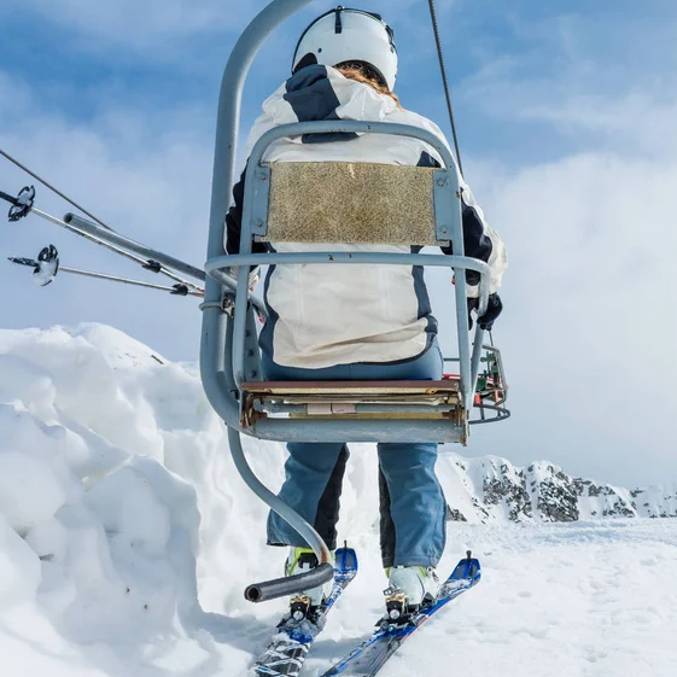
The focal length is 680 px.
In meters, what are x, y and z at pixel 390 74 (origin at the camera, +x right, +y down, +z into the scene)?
(0.20, -1.02, 2.62)

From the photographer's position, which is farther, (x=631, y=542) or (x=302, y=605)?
(x=631, y=542)

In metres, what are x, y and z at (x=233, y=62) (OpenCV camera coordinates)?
(-0.39, -1.02, 2.52)

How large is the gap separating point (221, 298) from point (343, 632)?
131 centimetres

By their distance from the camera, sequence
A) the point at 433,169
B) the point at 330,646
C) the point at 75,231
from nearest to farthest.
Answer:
the point at 433,169 → the point at 330,646 → the point at 75,231

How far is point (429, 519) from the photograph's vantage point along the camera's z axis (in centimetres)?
245

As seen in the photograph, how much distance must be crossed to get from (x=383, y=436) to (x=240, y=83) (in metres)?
1.39

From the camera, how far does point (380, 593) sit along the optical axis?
333 cm

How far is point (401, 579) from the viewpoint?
8.01 feet

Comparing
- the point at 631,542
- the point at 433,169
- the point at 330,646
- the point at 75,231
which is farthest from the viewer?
the point at 631,542

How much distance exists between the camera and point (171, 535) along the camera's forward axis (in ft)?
8.29

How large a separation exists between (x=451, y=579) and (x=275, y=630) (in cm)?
106

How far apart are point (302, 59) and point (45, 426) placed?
1.63 meters

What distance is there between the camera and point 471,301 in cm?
240

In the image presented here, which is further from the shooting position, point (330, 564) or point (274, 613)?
point (274, 613)

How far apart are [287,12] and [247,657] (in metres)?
2.15

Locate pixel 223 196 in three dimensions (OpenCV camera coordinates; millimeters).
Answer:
(-417, -519, 2474)

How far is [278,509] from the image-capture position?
2244 mm

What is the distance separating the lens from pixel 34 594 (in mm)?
1852

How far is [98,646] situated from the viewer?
190 cm

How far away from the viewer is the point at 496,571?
3.89m

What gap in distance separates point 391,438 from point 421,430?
0.10 meters
